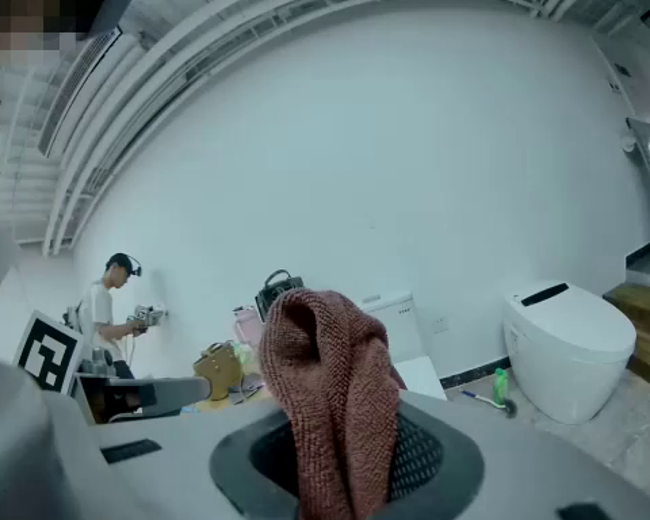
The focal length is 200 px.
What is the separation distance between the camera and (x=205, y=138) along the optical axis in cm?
128.5

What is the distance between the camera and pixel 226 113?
1.230 m

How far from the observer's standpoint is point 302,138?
110.4cm

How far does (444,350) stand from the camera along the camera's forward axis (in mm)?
954

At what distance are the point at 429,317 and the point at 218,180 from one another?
5.029 ft

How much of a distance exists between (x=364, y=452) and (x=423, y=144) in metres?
1.222

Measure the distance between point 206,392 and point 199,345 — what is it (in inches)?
61.39

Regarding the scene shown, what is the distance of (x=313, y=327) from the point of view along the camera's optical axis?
8.7 cm

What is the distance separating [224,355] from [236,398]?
172 millimetres

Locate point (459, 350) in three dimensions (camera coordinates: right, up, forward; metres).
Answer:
(0.753, -0.502, 0.930)

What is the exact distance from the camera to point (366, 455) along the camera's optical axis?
54 millimetres

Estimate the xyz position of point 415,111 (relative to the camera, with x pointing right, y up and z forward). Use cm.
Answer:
(46.3, 82.7, 93.3)

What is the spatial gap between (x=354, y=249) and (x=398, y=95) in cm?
92.2

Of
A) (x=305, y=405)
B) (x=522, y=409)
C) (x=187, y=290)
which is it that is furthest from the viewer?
(x=187, y=290)

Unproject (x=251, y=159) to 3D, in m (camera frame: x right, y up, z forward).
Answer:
(-0.460, 0.620, 1.193)

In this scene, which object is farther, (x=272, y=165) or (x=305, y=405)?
(x=272, y=165)

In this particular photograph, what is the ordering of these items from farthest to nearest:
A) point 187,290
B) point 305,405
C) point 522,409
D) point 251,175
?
point 187,290 > point 251,175 > point 522,409 > point 305,405

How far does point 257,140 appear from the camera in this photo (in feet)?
3.860

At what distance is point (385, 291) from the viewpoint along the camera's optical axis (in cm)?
103.1

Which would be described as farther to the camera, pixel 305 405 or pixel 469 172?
pixel 469 172

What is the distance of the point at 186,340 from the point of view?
1.436 meters

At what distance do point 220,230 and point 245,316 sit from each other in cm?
72.5
